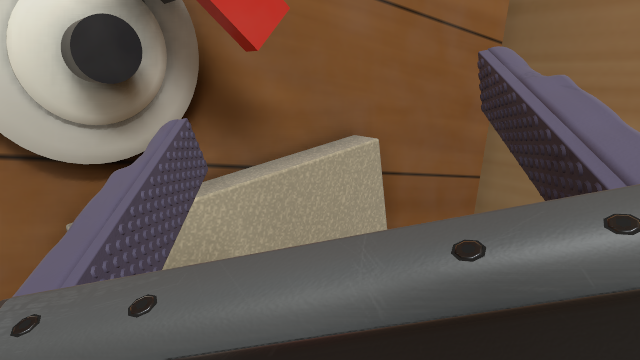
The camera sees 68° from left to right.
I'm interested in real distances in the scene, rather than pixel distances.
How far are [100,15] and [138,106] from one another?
55 mm

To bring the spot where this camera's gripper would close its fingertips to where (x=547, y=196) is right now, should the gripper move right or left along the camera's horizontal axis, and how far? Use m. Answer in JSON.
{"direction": "right", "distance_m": 0.053}

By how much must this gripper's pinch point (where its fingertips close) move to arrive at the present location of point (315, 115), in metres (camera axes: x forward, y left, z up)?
(0.181, 0.009, 0.024)

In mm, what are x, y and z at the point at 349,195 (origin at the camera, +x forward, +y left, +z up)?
(359, -22, -12)

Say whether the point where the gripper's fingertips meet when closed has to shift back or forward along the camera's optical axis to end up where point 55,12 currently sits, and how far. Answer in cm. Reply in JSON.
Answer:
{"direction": "forward", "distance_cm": 4.6}

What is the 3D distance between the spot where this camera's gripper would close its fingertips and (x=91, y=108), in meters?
0.139

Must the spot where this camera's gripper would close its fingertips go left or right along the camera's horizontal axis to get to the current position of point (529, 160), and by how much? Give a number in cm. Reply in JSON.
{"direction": "right", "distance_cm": 5.3}

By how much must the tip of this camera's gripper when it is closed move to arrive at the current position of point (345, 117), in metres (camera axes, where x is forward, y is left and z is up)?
(0.199, -0.015, 0.025)

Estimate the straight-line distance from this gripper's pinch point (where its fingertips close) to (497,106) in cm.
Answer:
6.0

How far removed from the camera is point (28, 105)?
9.30 inches

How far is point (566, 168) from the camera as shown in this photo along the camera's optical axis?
0.347 feet

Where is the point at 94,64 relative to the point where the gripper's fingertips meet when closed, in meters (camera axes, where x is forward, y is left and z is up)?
(0.039, 0.110, 0.029)

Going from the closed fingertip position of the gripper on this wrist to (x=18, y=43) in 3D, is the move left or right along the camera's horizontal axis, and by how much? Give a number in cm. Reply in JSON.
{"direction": "left", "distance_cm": 14.7}

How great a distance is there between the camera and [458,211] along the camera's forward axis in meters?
0.496

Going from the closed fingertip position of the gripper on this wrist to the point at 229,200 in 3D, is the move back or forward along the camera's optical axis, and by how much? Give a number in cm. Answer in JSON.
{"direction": "forward", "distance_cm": 11.5}

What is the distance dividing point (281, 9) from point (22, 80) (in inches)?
5.16

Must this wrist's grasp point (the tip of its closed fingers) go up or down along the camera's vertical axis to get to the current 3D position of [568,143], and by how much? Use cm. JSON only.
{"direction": "down", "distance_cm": 1.7}

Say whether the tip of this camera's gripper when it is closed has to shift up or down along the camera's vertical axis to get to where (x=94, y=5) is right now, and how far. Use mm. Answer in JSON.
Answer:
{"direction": "up", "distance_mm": 62}

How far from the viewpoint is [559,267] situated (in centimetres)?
6.1

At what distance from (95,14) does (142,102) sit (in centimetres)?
5.5
